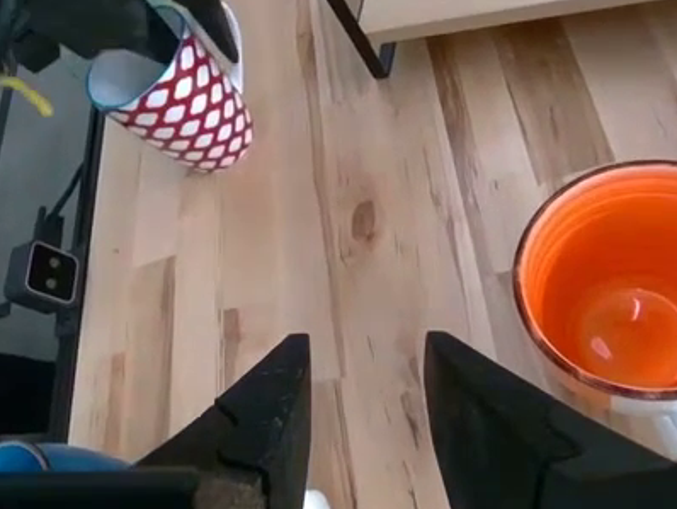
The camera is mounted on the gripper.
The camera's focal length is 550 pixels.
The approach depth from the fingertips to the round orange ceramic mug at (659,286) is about 138 mm.
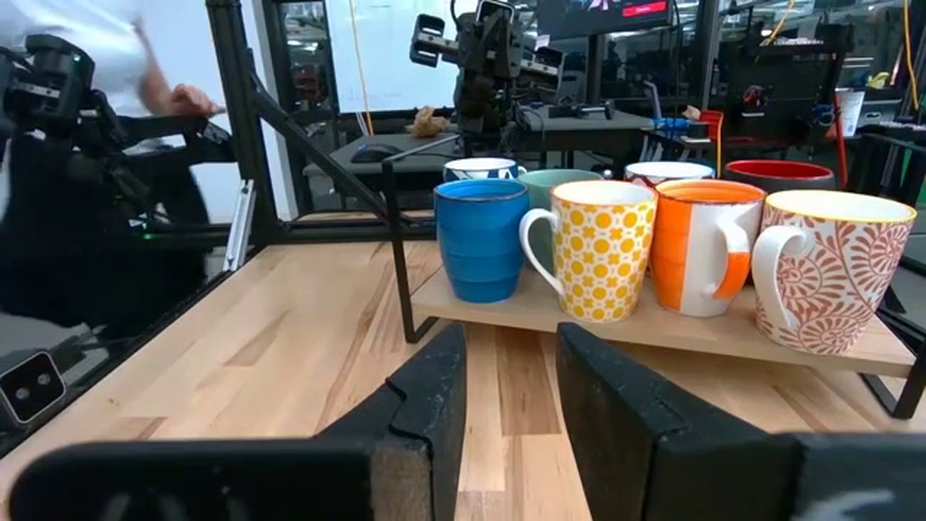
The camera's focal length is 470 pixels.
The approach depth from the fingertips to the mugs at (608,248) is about 247 mm.
